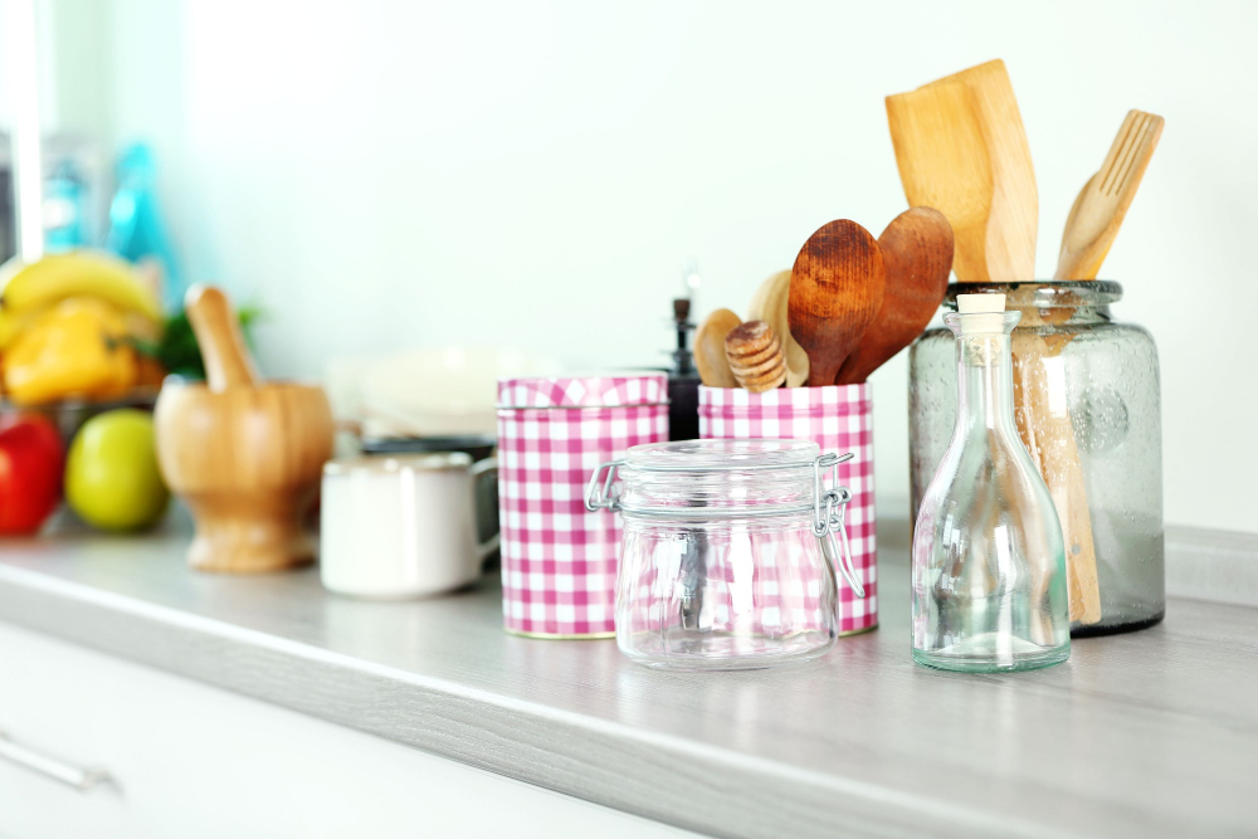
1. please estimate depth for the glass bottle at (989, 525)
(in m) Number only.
0.97
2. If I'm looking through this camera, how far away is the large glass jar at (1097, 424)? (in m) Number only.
1.05
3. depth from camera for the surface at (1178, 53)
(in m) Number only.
1.16
